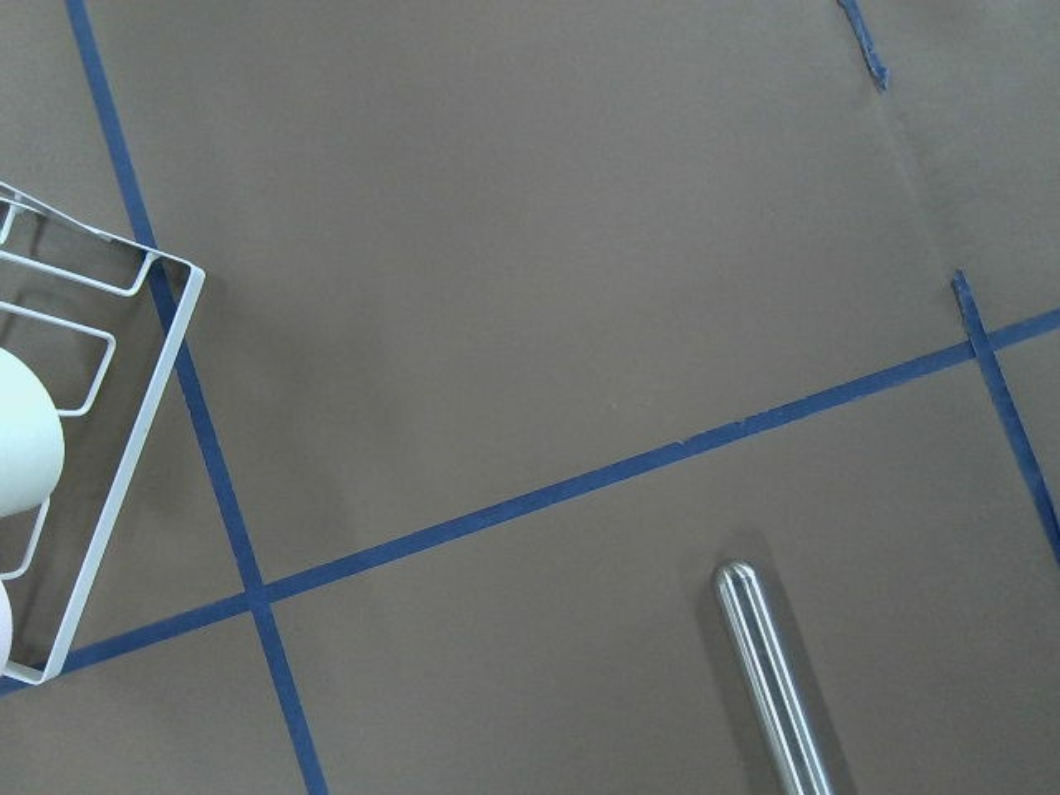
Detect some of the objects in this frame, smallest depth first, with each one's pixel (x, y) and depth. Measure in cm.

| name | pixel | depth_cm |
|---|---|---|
| white cup | [32, 441] | 30.3 |
| shiny metal rod | [787, 732] | 37.3 |
| white wire dish rack | [27, 274] | 40.9 |

